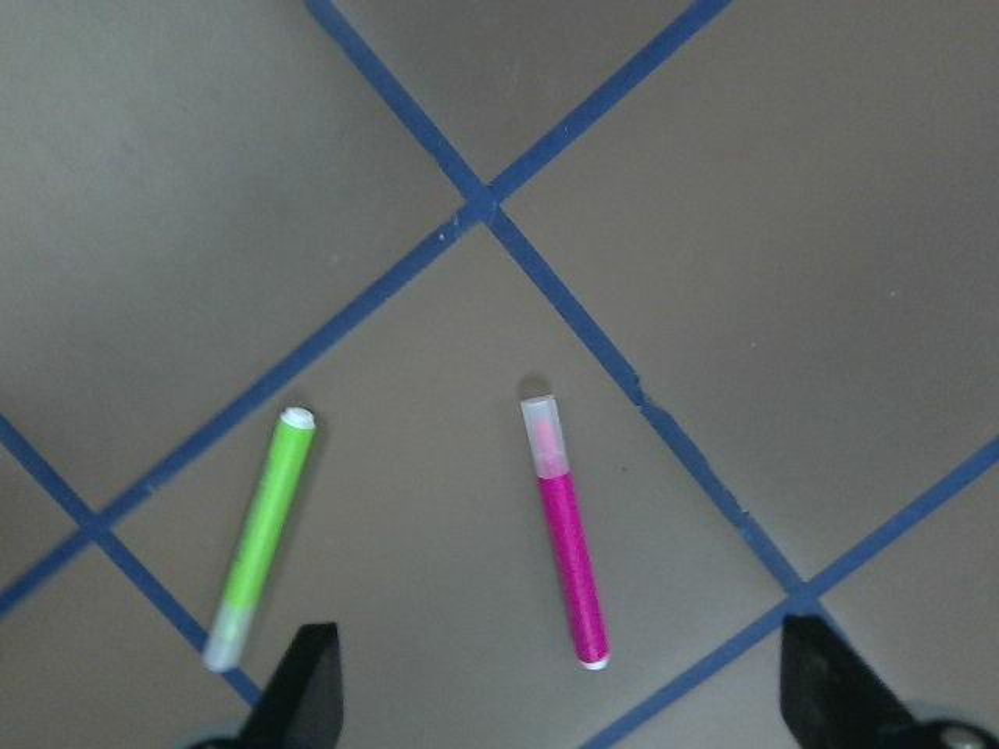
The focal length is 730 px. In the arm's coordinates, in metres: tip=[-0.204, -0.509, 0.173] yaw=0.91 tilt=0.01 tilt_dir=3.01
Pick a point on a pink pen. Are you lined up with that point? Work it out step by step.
Pink pen: at (542, 425)
Where the gripper would land: (532, 465)
Gap right in the image: about 0.004 m
Gap up in the image: about 0.019 m
Image right, in the arm's axes = (cos(yaw), sin(yaw)) = (cos(0.91), sin(0.91)) = (0.614, 0.790)
Image up, in the arm's axes = (-sin(yaw), cos(yaw)) = (-0.790, 0.614)
Move = gap right * image right + gap up * image up = 0.004 * (0.614, 0.790) + 0.019 * (-0.790, 0.614) = (-0.013, 0.015) m
New position = tip + move = (-0.204, -0.509) + (-0.013, 0.015) = (-0.217, -0.494) m
Length of the move = sqrt((-0.013)^2 + 0.015^2) = 0.01985 m
Lined up (within 0.02 m)? 0.01985 < 0.02, so yes
